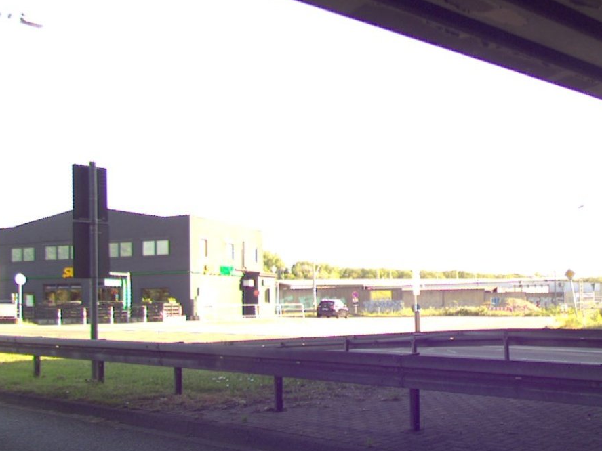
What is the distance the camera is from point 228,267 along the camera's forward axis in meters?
54.2

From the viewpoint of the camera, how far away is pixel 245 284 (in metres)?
55.4

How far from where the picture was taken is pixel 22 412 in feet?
31.8

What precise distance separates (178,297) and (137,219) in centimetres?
660

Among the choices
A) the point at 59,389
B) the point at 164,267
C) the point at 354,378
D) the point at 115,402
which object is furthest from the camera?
the point at 164,267

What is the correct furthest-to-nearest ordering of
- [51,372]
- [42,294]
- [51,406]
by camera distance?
[42,294], [51,372], [51,406]

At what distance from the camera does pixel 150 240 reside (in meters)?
51.0

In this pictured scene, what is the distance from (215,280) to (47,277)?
1272 centimetres

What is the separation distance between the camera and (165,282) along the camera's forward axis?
5018 centimetres

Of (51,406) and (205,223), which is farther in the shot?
(205,223)

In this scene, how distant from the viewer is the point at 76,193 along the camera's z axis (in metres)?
11.7

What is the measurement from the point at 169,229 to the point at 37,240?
12.0m

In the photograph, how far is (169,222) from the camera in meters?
50.6

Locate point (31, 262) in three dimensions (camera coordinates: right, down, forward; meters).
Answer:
(-20.31, 2.96, 55.65)

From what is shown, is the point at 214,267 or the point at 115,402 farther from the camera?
the point at 214,267

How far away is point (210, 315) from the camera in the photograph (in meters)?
51.1

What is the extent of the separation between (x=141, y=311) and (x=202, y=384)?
1637 inches

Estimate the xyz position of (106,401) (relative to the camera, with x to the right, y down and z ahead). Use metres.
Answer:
(-2.48, 2.25, 9.13)

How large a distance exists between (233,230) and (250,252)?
4058 mm

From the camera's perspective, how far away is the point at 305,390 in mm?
9511

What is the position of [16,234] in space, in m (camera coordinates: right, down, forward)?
(-21.58, 0.91, 56.38)

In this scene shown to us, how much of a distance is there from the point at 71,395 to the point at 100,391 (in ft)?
1.36

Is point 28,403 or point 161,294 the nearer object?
point 28,403
